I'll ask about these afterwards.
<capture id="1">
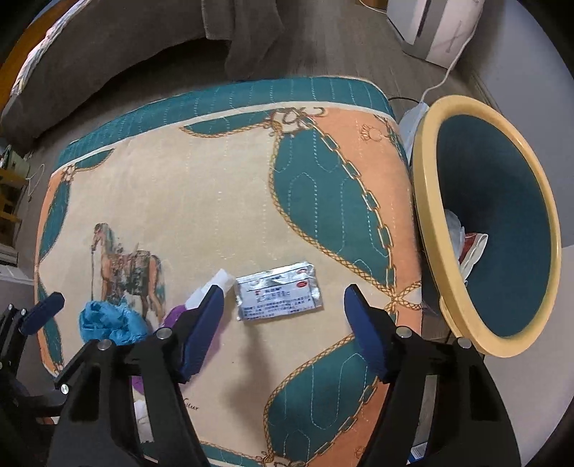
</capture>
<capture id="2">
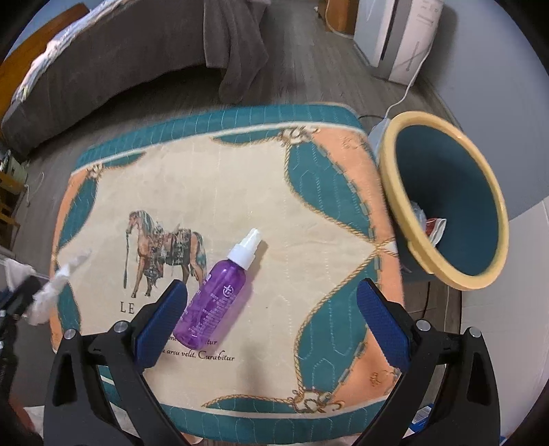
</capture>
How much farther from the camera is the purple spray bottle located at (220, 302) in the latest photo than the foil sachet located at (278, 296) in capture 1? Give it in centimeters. 3.0
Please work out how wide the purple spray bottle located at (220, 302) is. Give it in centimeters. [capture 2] 3.1
